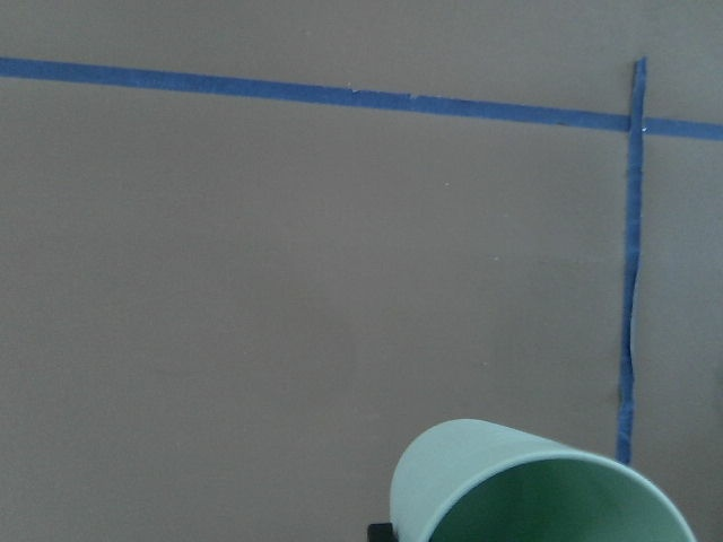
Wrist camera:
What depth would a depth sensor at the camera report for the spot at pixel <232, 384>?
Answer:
Around 0.276 m.
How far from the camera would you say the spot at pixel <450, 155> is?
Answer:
It's roughly 0.294 m from the lens.
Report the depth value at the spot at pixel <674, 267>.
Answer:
Maybe 0.306 m.
